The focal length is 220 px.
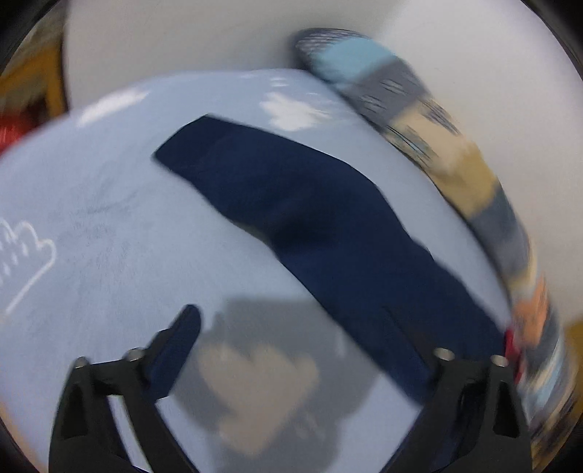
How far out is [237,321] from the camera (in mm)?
164

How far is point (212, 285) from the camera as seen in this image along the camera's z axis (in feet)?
0.557

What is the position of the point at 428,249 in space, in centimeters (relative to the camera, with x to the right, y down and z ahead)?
(22.0, 0.8, 30.9)

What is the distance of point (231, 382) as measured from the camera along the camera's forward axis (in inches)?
5.52

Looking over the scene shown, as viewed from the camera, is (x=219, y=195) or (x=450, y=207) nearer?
(x=219, y=195)

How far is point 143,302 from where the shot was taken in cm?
14.1

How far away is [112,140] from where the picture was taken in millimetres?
177

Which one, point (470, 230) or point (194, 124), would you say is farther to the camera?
point (470, 230)

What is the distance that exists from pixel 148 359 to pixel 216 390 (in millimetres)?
99

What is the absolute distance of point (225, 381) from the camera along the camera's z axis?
0.139 meters

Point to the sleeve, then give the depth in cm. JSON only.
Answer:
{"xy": [292, 204], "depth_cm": 21.0}

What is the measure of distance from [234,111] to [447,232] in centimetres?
43.5

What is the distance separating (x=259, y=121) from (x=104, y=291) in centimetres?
28.9

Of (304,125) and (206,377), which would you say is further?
(304,125)

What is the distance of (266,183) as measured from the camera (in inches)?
8.40

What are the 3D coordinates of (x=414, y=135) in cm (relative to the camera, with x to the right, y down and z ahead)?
(26.5, -23.1, 38.5)

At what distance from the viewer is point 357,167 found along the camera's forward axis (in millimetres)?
328

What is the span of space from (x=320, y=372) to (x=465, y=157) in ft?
1.649
